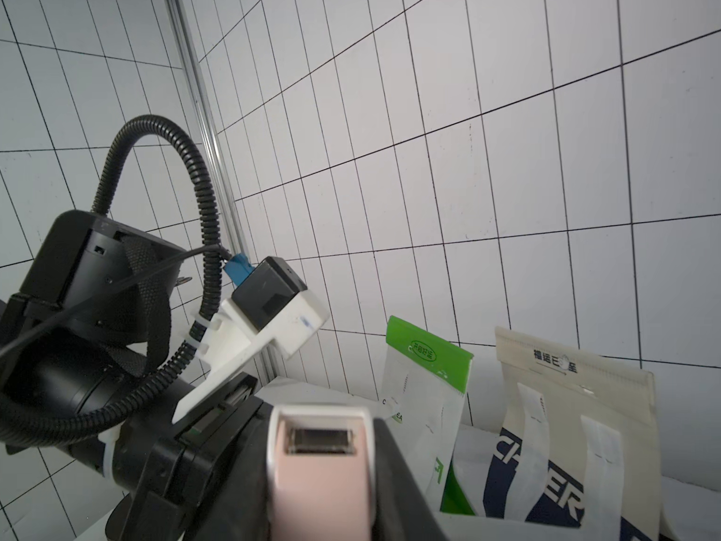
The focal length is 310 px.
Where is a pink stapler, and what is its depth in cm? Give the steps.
Position in the image: (323, 465)
Endpoints: (267, 473), (371, 473)
Apparent size = 371 - 267 = 104 px
Physical size ≈ 2.3 cm
Depth = focal length × physical size / apparent size = 310 × 2.3 / 104 = 6.9 cm
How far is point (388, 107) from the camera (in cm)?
49.7
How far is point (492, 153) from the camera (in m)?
0.424
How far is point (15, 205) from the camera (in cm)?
52.1
